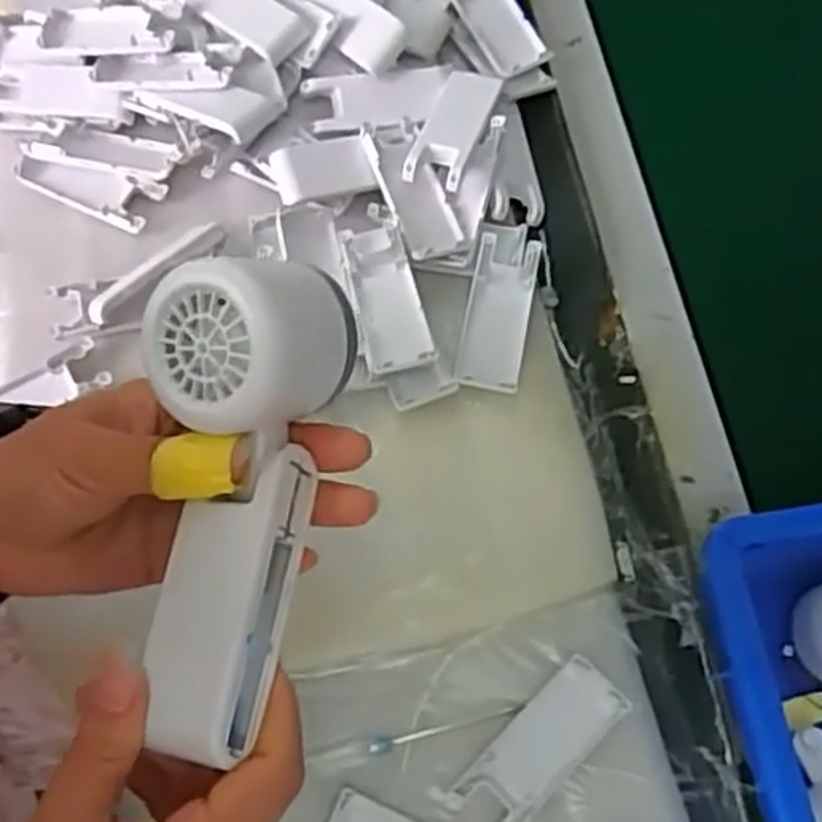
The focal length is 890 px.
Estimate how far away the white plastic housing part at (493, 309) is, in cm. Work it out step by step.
Opposite edges: (513, 227), (484, 389)
Real span ≈ 10.4 cm
Span in pixels = √((513 - 484)² + (389 - 227)²) = 165 px
Distance from the camera = focal length · real span / span in pixels = 890 · 10.4 / 165 = 56.1 cm
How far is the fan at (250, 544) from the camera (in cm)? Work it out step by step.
Opposite edges: (230, 257), (230, 770)
Real span ≈ 17.0 cm
Span in pixels = 770 - 257 = 513 px
Distance from the camera = focal length · real span / span in pixels = 890 · 17.0 / 513 = 29.5 cm
